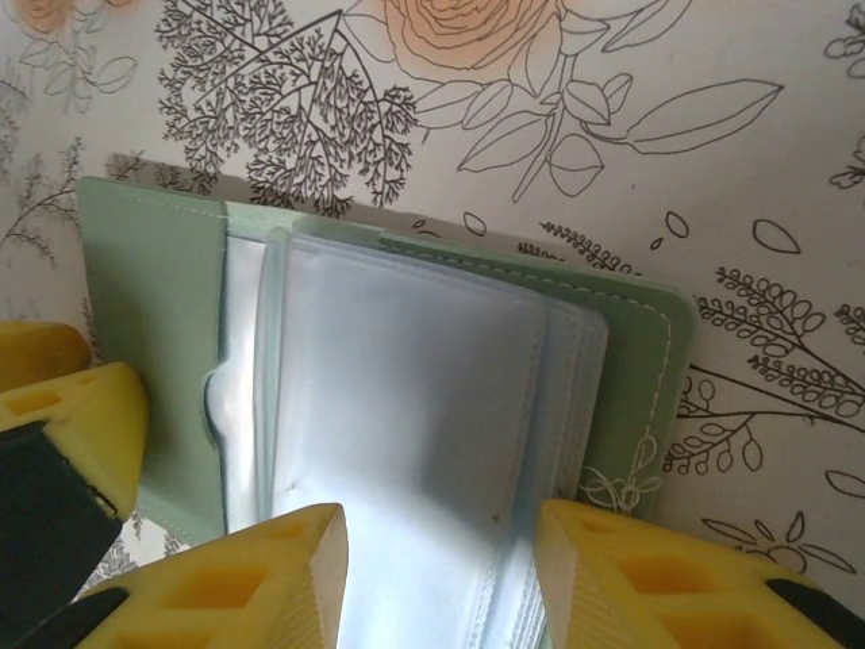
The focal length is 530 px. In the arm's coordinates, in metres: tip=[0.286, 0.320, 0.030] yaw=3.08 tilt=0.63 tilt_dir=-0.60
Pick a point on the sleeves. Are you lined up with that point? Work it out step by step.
Sleeves: at (406, 392)
Spot straight below the gripper: (465, 506)
Error right in the image ≈ -0.012 m
Error up in the image ≈ 0.021 m
Image right, in the arm's axes = (cos(yaw), sin(yaw)) = (cos(3.08), sin(3.08)) = (-0.998, 0.062)
Image up, in the arm's axes = (-sin(yaw), cos(yaw)) = (-0.062, -0.998)
Move = error right × image right + error up × image up = -0.012 × (-0.998, 0.062) + 0.021 × (-0.062, -0.998) = (0.011, -0.022) m
Goal = tip + move = (0.286, 0.320) + (0.011, -0.022) = (0.297, 0.298) m
Distance to move = √(0.011² + (-0.022)²) = 0.025 m
Lined up (within 0.02 m)? 0.025 ≥ 0.02, so no
